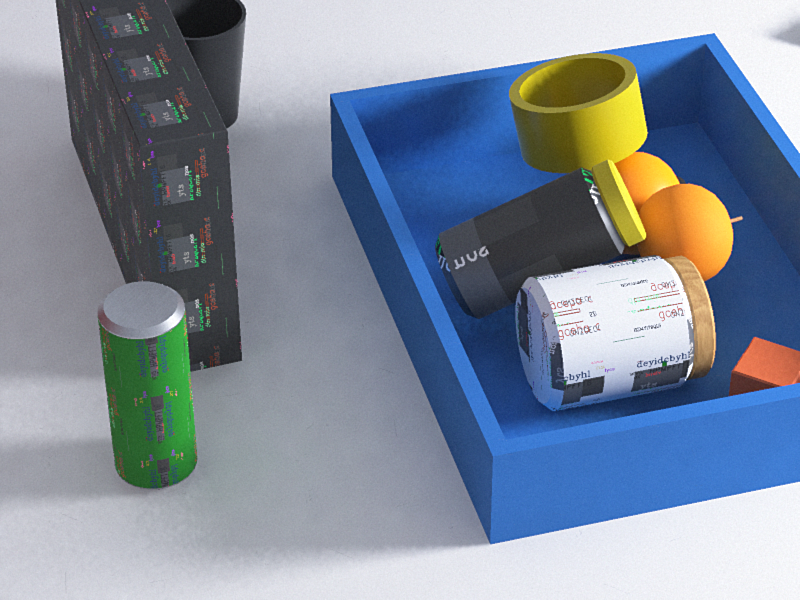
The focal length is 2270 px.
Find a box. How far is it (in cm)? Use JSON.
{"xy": [155, 161], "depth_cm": 141.9}
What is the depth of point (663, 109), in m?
1.74
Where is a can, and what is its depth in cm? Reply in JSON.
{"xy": [148, 384], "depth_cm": 138.5}
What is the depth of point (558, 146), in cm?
158.7
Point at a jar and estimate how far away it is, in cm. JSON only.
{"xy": [538, 237], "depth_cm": 150.0}
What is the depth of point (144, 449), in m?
1.42
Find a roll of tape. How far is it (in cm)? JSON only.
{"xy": [582, 124], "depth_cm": 157.5}
